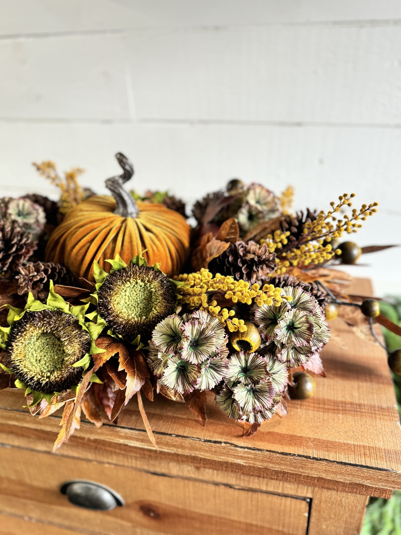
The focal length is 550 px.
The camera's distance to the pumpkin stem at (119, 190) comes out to 0.642 m.
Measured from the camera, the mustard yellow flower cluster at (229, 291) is 0.546 m away.
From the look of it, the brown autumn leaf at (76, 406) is 0.548 m from the camera.
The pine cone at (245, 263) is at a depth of 0.598 m.
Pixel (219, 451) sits 0.587 m from the camera.
